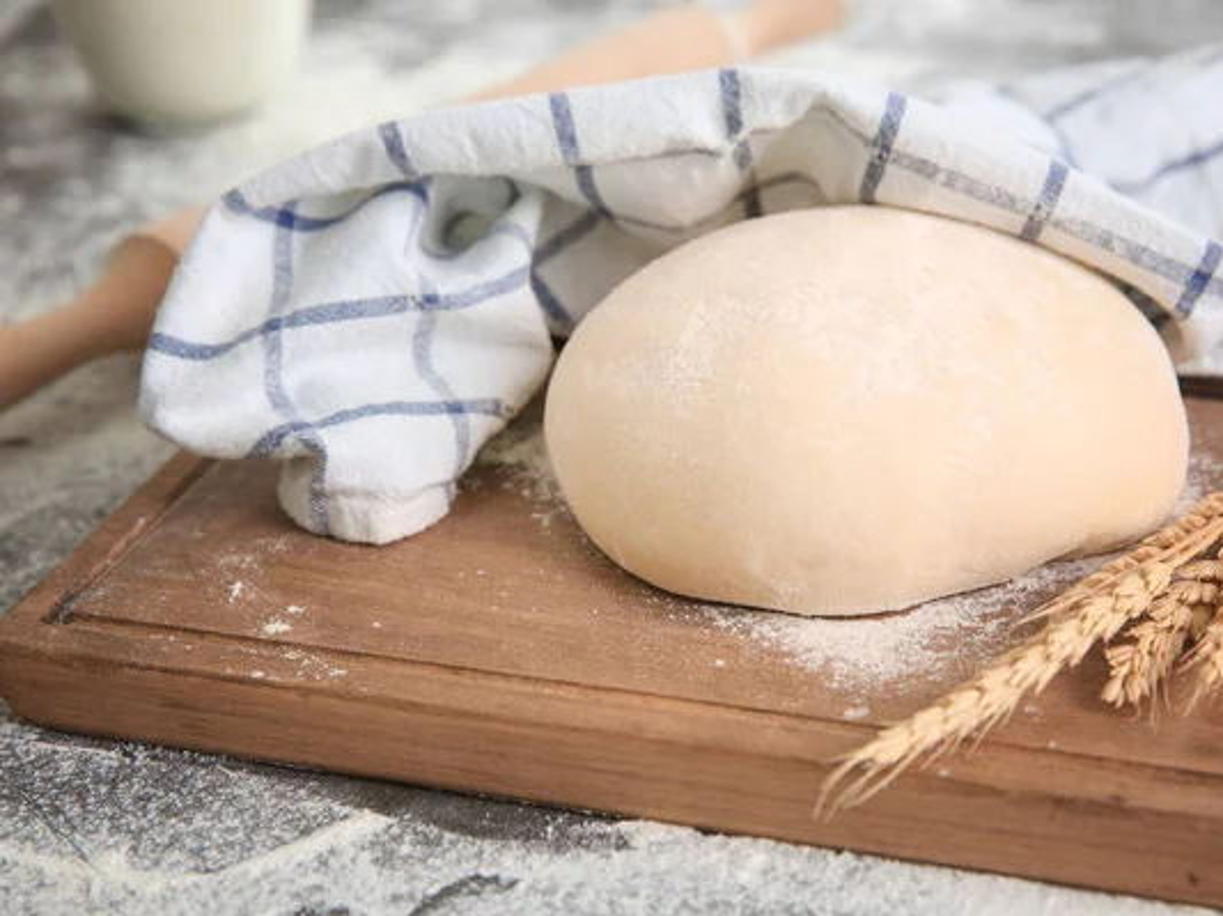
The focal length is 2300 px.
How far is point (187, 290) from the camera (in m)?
0.721
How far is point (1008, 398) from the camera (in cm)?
64.5
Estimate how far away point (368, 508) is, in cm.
69.2
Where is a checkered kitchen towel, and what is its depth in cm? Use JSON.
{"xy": [648, 168], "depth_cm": 71.7}
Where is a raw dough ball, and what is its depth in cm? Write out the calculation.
Position in the image: (863, 414)
Endpoints: (547, 423), (1180, 405)
Apparent size = √((1180 − 547)² + (423 − 405)²) = 633 px
True size ≈ 18.0 cm
Depth = focal length × true size / apparent size = 2300 × 18.0 / 633 = 65.4 cm
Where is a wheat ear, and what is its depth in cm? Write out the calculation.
Position in the image: (992, 692)
Endpoints: (818, 806), (1166, 572)
Apparent size = √((1166 − 818)² + (806 − 572)²) = 419 px
True size ≈ 10.8 cm
Depth = focal length × true size / apparent size = 2300 × 10.8 / 419 = 59.3 cm
